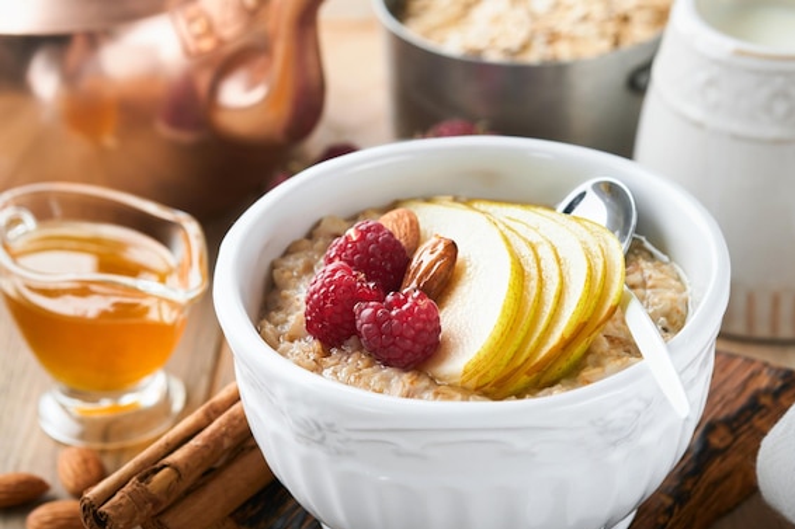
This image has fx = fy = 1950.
Q1. How much is the width of the red raspberry @ (399, 327)? Roughly is fine.
A1. about 2 cm

Q2. Not the length, the width: how wide is the pear slice @ (569, 295)? Roughly is fine.
A2. about 5 cm

Q3. Please determine how far apart the oatmeal porridge @ (419, 383) and the whole almond @ (56, 524) are. Roughly is fine.
A3. about 15 cm

Q4. What is the depth value of the cinnamon stick @ (165, 467)? Roughly is fine.
A4. about 55 cm

Q5. Need the oatmeal porridge @ (419, 383)'s length. Roughly is fine.
A5. about 11 cm

Q6. How far off is the pear slice @ (569, 295) from the metal spoon @ (635, 315)? Roughly is fine.
A6. about 2 cm

